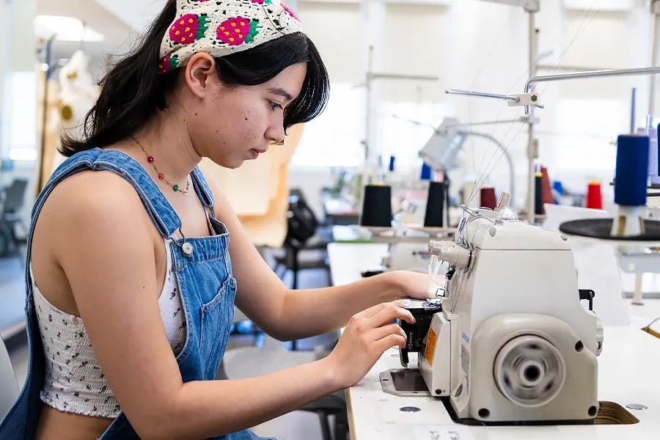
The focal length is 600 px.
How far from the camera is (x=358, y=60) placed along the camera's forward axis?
7.39m

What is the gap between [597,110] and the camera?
7191mm

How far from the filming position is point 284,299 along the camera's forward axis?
4.27 ft

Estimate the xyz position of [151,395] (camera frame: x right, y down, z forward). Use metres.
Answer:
(-0.23, 0.23, 0.79)

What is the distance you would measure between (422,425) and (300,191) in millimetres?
4725

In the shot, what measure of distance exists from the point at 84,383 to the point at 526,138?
4.89ft

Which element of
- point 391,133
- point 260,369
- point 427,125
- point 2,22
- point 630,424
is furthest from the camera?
point 391,133

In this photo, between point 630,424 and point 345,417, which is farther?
point 345,417

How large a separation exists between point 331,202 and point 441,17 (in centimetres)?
348

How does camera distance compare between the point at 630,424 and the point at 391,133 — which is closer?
the point at 630,424

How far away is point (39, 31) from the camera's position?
3.85m

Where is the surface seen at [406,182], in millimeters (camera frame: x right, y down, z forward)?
(443, -218, 3479)

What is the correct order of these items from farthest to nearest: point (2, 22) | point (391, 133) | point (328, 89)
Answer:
point (391, 133)
point (2, 22)
point (328, 89)

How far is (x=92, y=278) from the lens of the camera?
2.52ft

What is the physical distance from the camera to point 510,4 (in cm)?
173

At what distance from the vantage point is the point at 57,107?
3539mm

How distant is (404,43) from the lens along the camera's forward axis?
7492 millimetres

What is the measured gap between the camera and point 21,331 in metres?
3.42

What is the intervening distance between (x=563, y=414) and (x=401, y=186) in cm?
280

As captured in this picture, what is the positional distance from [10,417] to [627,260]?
4.94 feet

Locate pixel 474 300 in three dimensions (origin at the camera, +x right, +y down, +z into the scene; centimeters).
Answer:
(20, 11, 84)

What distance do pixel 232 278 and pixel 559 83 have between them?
22.5ft
